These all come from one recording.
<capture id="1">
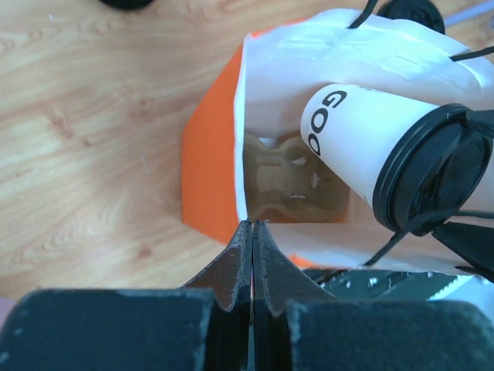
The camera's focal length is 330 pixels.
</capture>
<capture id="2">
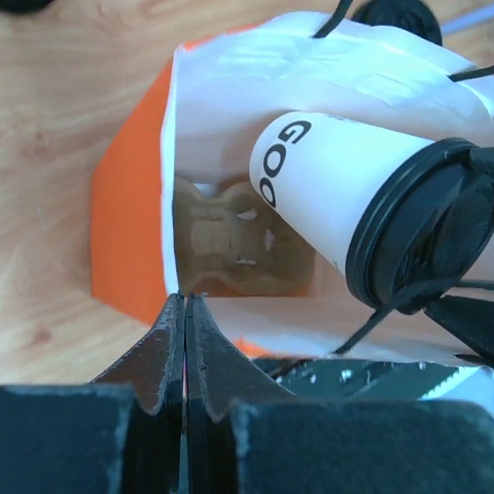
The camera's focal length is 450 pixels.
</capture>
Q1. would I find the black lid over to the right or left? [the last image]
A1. Right

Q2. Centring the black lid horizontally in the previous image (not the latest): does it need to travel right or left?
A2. Left

